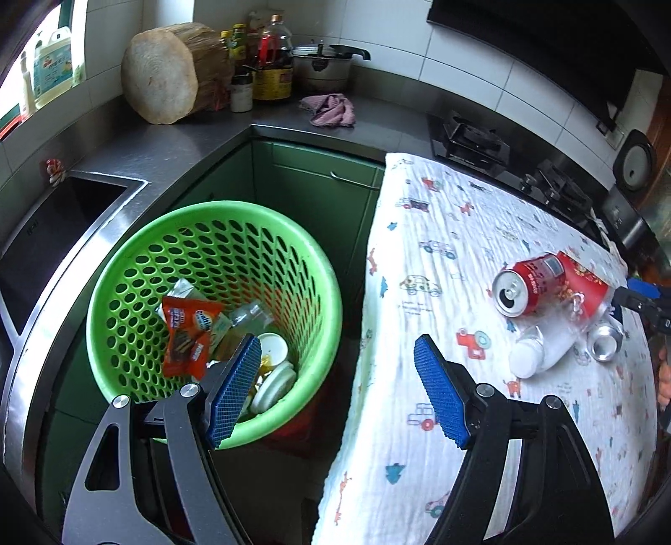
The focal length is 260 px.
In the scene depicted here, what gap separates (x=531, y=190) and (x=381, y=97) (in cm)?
63.6

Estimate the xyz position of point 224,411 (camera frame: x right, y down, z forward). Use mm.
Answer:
(-38, 47, 70)

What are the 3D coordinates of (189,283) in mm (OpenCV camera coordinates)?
(-200, 16, 307)

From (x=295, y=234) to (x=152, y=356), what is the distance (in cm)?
25.0

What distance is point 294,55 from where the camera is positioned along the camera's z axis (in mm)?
607

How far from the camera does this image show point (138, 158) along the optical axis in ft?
1.293

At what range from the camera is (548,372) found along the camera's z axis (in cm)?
21.7

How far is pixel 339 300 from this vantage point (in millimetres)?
230

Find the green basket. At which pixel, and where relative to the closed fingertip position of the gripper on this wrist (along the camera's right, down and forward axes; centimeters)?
(318, 268), offset (-1.8, -3.7, 12.1)

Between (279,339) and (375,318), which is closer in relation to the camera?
(375,318)

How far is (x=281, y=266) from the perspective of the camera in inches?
12.80

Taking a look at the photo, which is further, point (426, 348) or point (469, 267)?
point (469, 267)

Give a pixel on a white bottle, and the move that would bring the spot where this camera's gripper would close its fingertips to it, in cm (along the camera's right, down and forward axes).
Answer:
[540, 347], offset (20.3, 4.2, 6.0)

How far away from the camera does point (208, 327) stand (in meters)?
0.288

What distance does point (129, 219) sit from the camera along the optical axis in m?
0.289

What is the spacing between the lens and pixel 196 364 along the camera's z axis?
27.4cm

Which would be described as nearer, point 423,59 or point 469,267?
point 469,267

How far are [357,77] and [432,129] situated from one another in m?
0.381

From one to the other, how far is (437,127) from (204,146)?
0.688m
